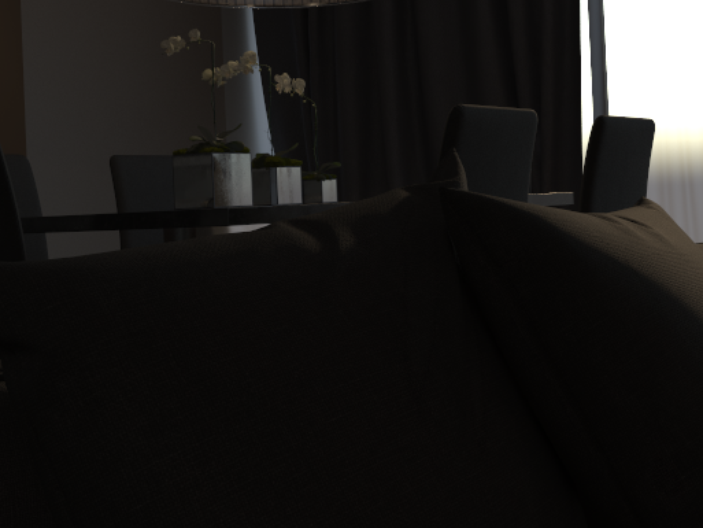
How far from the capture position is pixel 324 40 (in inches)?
257

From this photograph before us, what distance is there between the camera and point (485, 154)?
2718 mm

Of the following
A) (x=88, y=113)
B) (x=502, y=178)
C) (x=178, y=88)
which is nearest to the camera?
(x=502, y=178)

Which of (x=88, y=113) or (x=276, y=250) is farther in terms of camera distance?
(x=88, y=113)

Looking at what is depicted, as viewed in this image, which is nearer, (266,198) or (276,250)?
(276,250)

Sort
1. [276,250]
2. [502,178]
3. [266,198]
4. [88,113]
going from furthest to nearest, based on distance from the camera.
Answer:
[88,113] → [266,198] → [502,178] → [276,250]

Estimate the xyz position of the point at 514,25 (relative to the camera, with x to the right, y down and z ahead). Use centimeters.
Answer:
(80, -118, 588)

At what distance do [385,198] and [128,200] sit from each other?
135 inches

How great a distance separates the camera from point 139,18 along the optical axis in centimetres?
606

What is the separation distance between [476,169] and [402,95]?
11.9 ft

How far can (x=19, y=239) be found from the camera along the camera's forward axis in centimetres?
270

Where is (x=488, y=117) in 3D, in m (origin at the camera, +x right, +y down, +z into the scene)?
(0.31, -0.33, 2.70)

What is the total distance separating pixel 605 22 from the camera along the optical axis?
19.2 ft

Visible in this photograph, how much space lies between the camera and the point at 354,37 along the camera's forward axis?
6362mm

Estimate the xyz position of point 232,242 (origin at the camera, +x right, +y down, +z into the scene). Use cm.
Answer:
(-8, -2, 88)

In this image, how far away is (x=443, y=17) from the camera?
6.13 m

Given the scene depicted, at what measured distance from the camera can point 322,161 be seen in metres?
6.50

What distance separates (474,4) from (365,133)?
2.99 feet

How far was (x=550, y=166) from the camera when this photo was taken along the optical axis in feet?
19.2

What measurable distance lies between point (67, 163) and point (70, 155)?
4 centimetres

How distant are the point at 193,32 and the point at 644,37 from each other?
9.86 ft

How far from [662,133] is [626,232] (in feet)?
16.0
